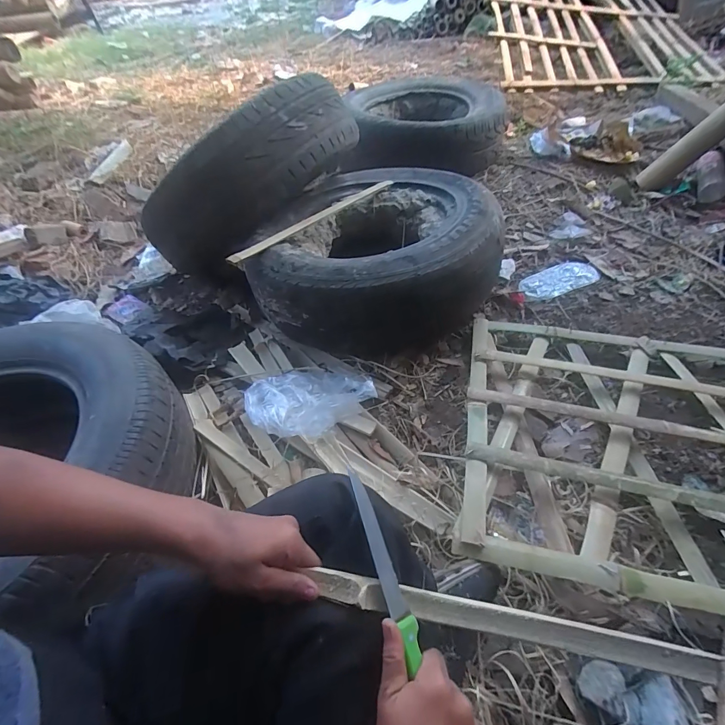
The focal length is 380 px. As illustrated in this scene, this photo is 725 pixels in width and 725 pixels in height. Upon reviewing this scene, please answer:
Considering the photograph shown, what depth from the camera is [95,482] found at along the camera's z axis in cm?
32.8

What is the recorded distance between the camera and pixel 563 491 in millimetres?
564

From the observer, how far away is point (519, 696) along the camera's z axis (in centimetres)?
39.7

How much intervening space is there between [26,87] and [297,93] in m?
1.848

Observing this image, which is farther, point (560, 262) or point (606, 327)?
point (560, 262)

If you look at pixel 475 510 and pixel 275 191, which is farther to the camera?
pixel 275 191

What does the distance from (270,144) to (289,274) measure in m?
0.290

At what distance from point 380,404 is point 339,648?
1.447 ft

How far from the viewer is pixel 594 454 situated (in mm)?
605

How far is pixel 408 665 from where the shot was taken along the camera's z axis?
299 millimetres

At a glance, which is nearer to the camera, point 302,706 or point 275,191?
point 302,706

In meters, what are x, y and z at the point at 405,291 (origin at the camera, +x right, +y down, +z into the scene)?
(0.075, -0.122, 0.665)

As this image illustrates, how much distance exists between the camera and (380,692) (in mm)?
292

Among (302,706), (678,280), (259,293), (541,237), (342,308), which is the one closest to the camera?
(302,706)

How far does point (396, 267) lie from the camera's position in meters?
0.684

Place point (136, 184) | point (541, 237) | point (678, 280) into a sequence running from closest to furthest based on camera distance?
point (678, 280) < point (541, 237) < point (136, 184)

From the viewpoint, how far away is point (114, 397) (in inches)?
21.81

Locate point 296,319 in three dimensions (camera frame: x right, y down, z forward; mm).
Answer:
(-131, -83, 758)

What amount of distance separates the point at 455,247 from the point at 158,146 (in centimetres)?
152.0

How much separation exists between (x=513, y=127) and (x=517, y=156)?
0.371 meters

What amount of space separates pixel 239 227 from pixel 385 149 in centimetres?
62.5

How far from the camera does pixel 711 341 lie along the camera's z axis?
2.451 feet

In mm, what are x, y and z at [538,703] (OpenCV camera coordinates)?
(192, 372, 397)
